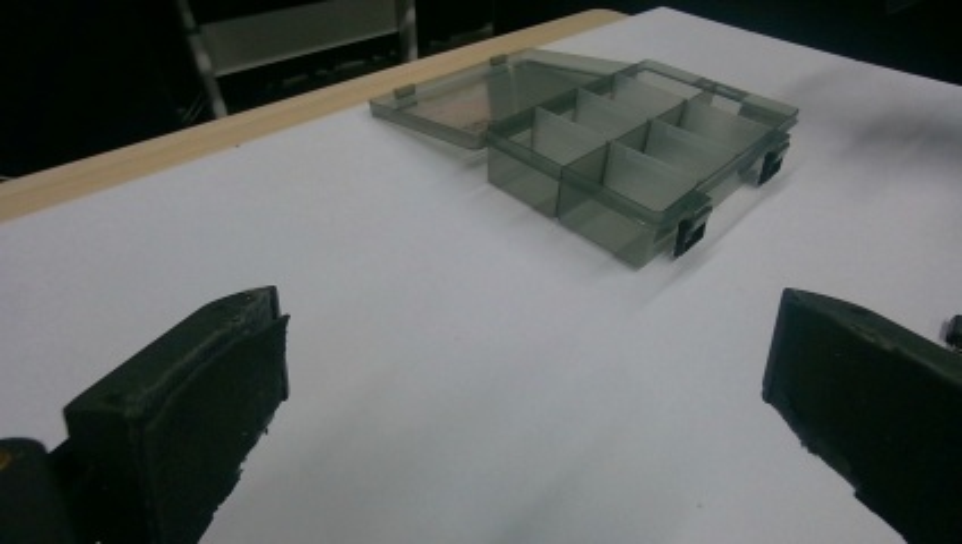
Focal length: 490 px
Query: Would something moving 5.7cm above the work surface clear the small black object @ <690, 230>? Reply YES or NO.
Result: YES
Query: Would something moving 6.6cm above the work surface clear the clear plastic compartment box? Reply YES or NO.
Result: YES
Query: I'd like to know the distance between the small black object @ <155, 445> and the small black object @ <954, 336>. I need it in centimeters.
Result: 34.4cm
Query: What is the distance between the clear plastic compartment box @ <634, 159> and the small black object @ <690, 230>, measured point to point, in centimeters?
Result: 5.8cm
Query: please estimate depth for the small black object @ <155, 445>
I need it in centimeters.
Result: 6.3cm
